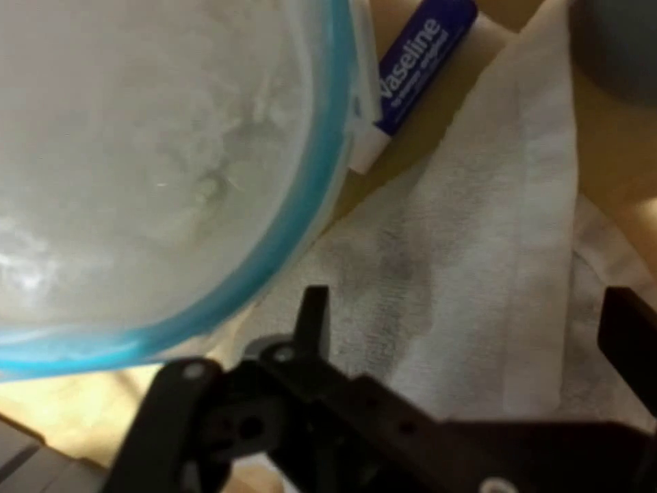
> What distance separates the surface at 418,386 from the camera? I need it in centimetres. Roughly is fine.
The surface at 418,386 appears at a camera distance of 16 cm.
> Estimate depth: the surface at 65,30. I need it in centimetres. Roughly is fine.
The surface at 65,30 sits 13 cm from the camera.
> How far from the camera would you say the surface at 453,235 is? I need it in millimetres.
Measured from the camera, the surface at 453,235 is 162 mm away.
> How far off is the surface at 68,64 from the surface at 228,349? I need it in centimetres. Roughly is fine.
The straight-line distance between the surface at 228,349 and the surface at 68,64 is 13 cm.
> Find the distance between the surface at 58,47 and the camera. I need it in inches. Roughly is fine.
Seen from the camera, the surface at 58,47 lies at a depth of 5 in.
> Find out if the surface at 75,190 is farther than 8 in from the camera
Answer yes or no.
No.
